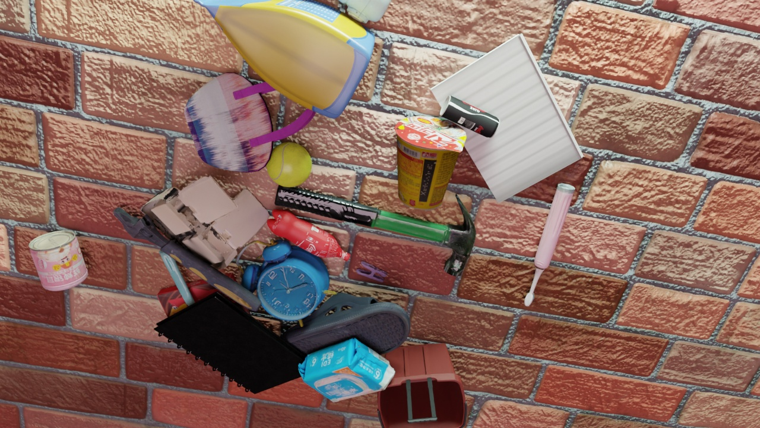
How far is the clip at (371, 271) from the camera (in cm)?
90.4
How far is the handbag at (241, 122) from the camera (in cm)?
75.1
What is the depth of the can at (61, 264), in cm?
86.4
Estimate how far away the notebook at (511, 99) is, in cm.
79.5
